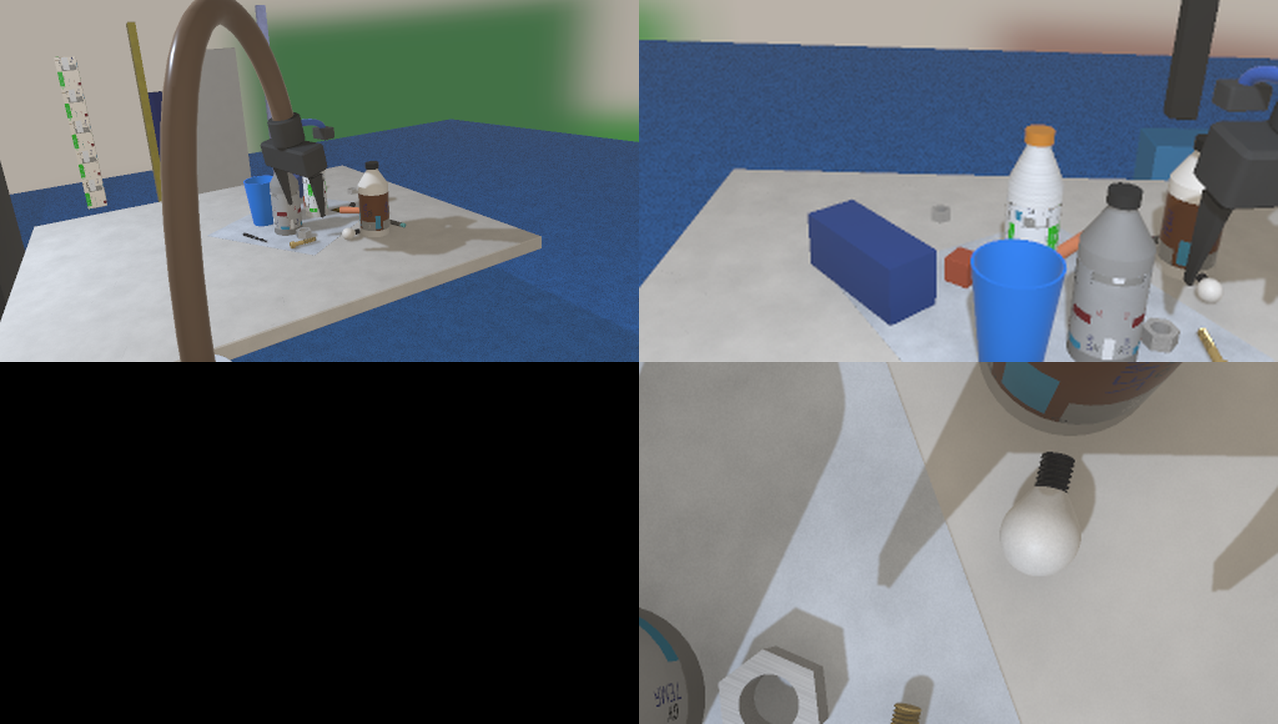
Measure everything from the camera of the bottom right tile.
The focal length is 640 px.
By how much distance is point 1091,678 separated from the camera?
227 millimetres

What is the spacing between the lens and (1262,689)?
228 mm

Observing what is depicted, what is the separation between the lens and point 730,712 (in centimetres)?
20.7

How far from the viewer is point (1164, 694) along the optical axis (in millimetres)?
227

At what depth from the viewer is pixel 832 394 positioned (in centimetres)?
23.5

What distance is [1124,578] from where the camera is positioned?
231 millimetres

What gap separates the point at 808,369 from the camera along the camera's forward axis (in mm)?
236

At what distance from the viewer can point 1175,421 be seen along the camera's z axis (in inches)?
9.32
